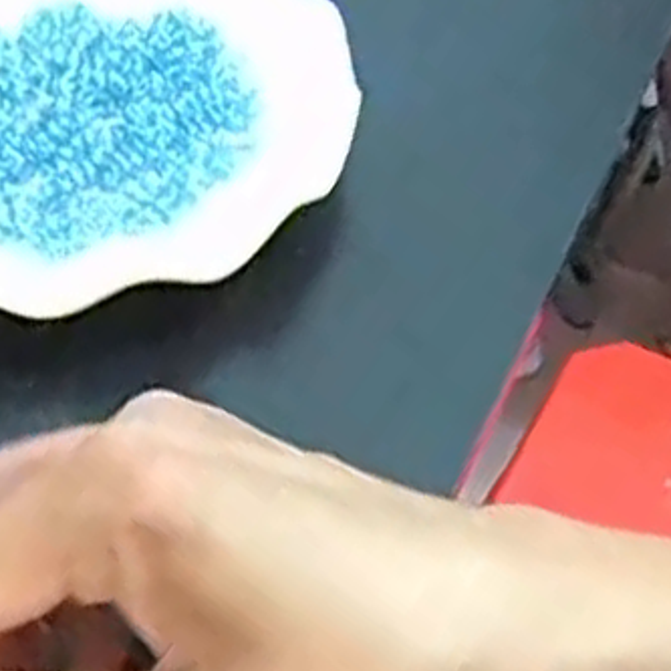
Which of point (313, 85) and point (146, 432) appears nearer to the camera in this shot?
point (146, 432)

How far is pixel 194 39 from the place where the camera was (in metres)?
0.421

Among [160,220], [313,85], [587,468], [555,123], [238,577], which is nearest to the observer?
[238,577]

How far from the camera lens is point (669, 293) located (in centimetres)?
126.8

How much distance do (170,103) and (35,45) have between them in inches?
1.96

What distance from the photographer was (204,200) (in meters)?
0.386

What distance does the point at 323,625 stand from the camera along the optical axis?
23.1 centimetres

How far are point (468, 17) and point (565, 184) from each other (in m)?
0.121

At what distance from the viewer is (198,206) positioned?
382mm

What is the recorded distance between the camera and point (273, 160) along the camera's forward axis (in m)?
0.394

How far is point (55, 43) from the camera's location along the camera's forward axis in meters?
0.421

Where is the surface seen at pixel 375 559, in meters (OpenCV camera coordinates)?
(0.007, 0.040, 0.241)

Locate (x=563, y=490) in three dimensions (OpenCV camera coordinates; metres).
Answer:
(0.155, 0.106, 0.935)

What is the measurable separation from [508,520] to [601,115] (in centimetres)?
56.0

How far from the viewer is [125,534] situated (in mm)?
227

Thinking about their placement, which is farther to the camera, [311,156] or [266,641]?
[311,156]

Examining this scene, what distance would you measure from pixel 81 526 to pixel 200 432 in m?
0.031

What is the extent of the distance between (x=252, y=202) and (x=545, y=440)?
0.595 m

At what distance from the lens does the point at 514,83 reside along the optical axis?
783 mm

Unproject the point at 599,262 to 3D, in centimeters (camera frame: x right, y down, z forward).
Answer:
(24.3, -6.6, 128.1)

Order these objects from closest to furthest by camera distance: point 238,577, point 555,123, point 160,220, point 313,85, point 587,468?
point 238,577, point 160,220, point 313,85, point 555,123, point 587,468

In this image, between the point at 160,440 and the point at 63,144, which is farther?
the point at 63,144

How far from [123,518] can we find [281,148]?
192 millimetres
